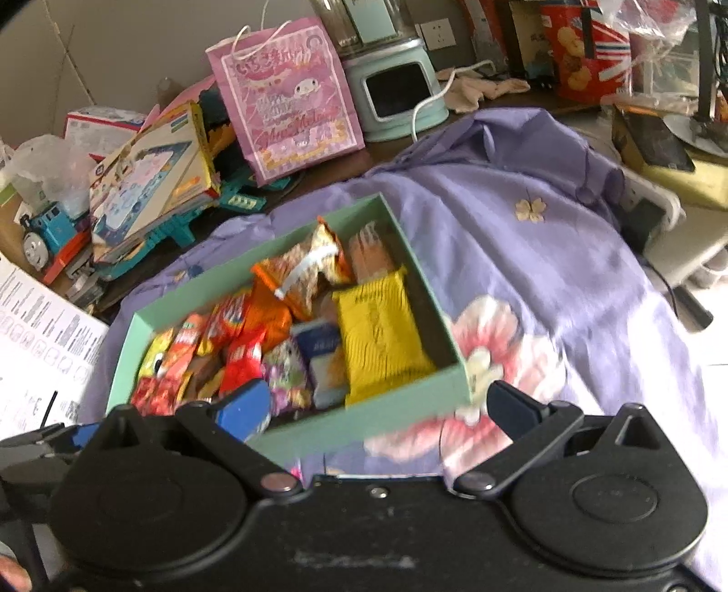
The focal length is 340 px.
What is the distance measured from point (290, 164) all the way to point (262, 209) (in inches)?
3.74

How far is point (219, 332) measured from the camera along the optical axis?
35.2cm

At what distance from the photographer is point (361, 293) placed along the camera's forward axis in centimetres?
28.2

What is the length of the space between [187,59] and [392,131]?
0.64m

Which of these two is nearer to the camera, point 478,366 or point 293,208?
point 478,366

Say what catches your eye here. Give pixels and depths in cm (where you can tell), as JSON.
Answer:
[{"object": "pink gift bag", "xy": [287, 100], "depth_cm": 46.2}, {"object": "toy train", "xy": [46, 232]}, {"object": "red biscuit tin", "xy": [587, 55], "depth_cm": 40.6}, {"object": "purple floral cloth", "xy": [523, 255], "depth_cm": 31.4}, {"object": "yellow packet", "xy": [382, 337], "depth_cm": 25.1}, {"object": "toy box", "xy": [150, 178], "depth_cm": 51.1}]

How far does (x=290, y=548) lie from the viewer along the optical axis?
0.04 meters

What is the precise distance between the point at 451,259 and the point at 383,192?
6.78 inches

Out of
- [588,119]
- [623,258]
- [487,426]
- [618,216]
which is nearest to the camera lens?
[487,426]

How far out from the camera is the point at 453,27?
0.70 m

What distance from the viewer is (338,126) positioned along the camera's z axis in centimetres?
54.6

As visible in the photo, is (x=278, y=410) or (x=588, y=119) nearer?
(x=278, y=410)

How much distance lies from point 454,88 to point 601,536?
2.460 feet

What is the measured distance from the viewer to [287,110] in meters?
0.47

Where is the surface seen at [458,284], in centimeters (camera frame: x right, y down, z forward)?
(7.9, -1.5, 32.0)

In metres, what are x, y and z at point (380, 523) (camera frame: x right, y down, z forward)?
(0.001, 0.036, 0.046)

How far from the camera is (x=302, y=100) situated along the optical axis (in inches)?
18.71

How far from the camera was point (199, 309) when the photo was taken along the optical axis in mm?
415
